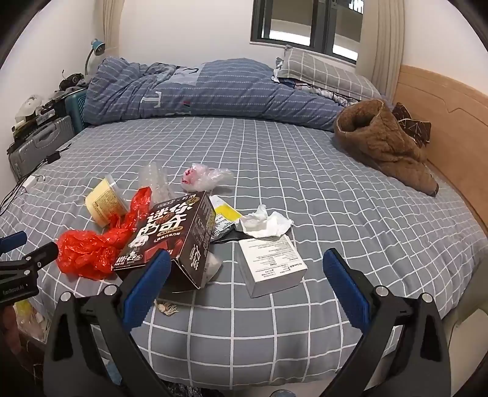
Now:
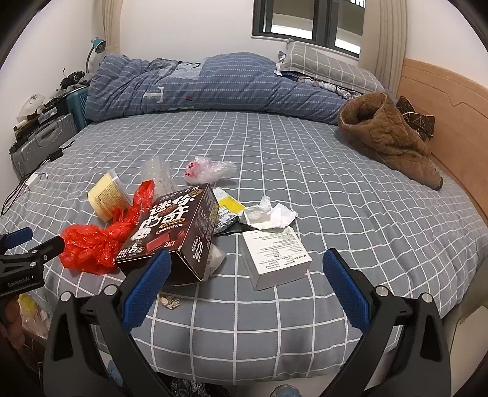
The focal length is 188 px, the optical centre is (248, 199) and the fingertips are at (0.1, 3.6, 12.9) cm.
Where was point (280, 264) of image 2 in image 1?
[276, 272]
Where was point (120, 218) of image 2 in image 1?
[117, 224]
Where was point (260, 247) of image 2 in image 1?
[256, 255]
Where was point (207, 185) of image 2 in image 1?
[204, 193]
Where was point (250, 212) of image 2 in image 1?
[247, 220]
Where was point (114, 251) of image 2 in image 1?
[111, 257]
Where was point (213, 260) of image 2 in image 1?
[209, 267]
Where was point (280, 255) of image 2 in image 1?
[276, 263]
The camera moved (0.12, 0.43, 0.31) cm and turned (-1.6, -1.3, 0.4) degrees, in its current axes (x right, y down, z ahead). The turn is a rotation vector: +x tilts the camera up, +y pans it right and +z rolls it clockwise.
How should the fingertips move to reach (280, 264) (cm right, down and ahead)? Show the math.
In image 1: (276, 272)
Lens distortion: small
With the camera's turn undone = (276, 272) rotated by (1.6, 1.3, -0.4) degrees = (281, 266)
Shift in y = 266 - 264 = 2 px, too small to triangulate
Depth ≈ 20.3 cm
Right of the camera ≈ 3.7 cm
Down from the camera ≈ 7.5 cm
Offset = (right, down, depth) - fingertips = (3.7, 7.5, 20.3) - (0.1, 3.6, 12.9) = (3.6, 3.9, 7.4) cm
Between the fingers? no
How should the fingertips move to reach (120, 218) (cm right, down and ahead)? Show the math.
In image 1: (117, 224)
Lens distortion: too large to triangulate
Depth ≈ 25.0 cm
Right of the camera ≈ -20.5 cm
Down from the camera ≈ 3.1 cm
Offset = (right, down, depth) - fingertips = (-20.5, 3.1, 25.0) - (0.1, 3.6, 12.9) = (-20.6, -0.5, 12.1) cm
Between the fingers? no
